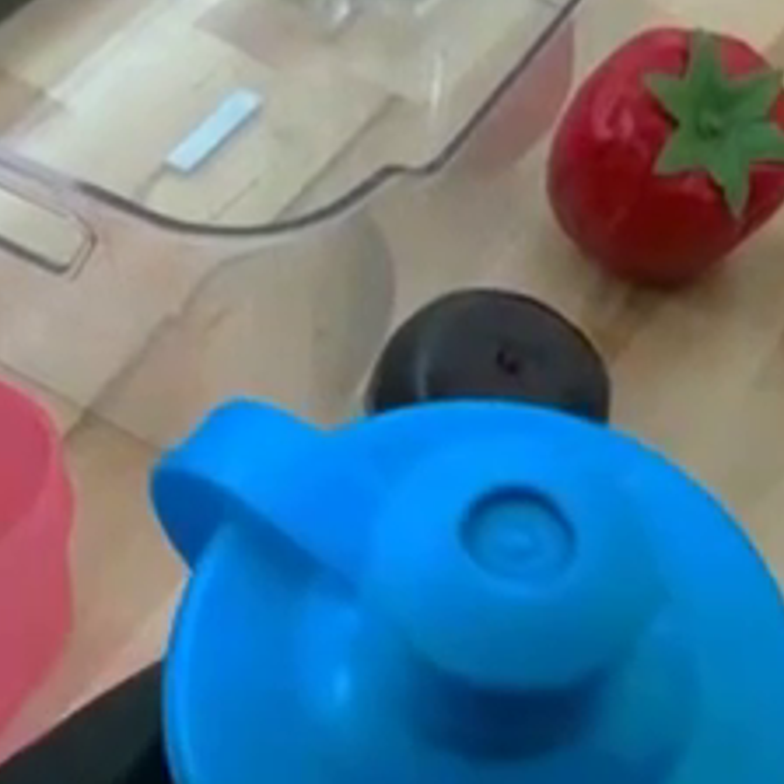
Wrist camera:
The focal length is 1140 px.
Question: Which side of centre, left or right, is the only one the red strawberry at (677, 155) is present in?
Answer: right

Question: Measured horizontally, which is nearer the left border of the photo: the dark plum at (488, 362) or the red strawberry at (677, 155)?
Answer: the dark plum

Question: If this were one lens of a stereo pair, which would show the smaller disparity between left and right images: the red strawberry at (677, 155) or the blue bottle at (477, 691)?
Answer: the red strawberry

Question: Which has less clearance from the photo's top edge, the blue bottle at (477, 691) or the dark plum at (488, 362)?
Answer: the dark plum

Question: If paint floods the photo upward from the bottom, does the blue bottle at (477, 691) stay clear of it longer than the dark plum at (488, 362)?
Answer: no

